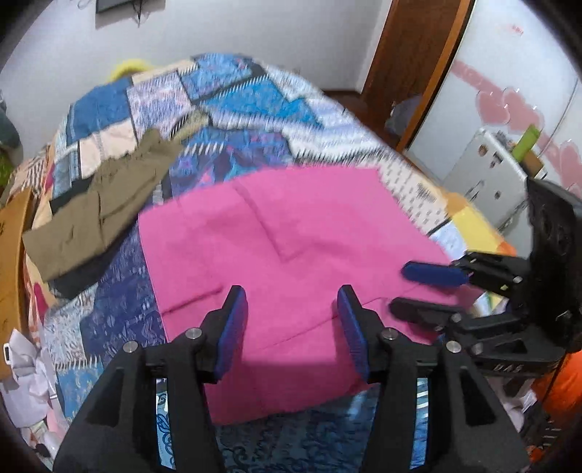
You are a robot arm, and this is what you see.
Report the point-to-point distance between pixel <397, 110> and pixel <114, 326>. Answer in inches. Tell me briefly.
~80.5 in
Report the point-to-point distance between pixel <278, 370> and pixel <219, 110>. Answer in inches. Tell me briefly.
~14.6 in
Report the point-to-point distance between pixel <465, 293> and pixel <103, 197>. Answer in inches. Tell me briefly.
~19.5 in
